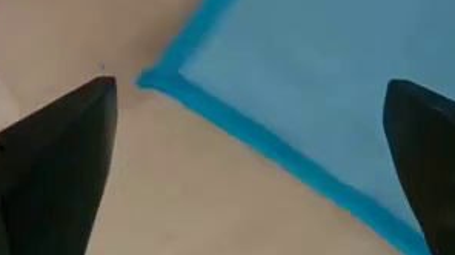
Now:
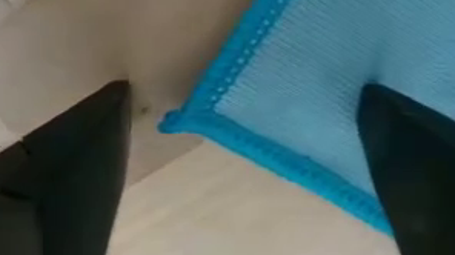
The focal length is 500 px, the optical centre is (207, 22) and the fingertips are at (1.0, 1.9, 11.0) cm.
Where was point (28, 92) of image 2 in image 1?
[22, 47]
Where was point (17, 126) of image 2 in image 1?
[6, 75]
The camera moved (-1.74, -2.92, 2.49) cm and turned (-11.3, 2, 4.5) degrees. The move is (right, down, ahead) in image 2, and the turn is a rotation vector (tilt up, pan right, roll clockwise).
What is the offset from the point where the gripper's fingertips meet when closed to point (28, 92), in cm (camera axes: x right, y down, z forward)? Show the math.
Match in image 1: (22, 47)
Lens distortion: small
Corrected for the turn = (22, 47) rotated by (11.3, -2, -4.5) degrees = (-1, -37)
Shift in y = -37 - 92 = -129 px
Pixels from centre = -37 - 22 = -59 px
Depth = (focal length × move down - pixels from centre × move ahead) / shift = (500 × (-2.92) - (-59) × 2.49) / (-129) = (-1460 - (-146.91)) / (-129) = -1313.09 / (-129) = 10.2 cm
Right of the camera = (x - centre x) × depth / focal length = (28 - 207) × 10.2 / 500 = -3.7 cm
Down from the camera = (y - centre y) × depth / focal length = (92 - 22) × 10.2 / 500 = 1.4 cm
Offset = (right, down, depth) - fingertips = (-3.7, 1.4, 10.2) - (1.0, 1.9, 11.0) = (-4.7, -0.5, -0.8) cm
Would the fingertips close on that exact spot? maybe
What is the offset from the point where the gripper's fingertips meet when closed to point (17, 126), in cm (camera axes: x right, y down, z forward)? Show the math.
Match in image 1: (6, 75)
Lens distortion: small
Corrected for the turn = (6, 75) rotated by (11.3, -2, -4.5) degrees = (-13, -7)
Shift in y = -7 - 126 = -133 px
Pixels from centre = -7 - 22 = -29 px
Depth = (focal length × move down - pixels from centre × move ahead) / shift = (500 × (-2.92) - (-29) × 2.49) / (-133) = (-1460 - (-72.21)) / (-133) = -1387.79 / (-133) = 10.4 cm
Right of the camera = (x - centre x) × depth / focal length = (17 - 207) × 10.4 / 500 = -4.0 cm
Down from the camera = (y - centre y) × depth / focal length = (126 - 22) × 10.4 / 500 = 2.2 cm
Offset = (right, down, depth) - fingertips = (-4.0, 2.2, 10.4) - (1.0, 1.9, 11.0) = (-5.0, 0.3, -0.6) cm
Would the fingertips close on that exact spot? no
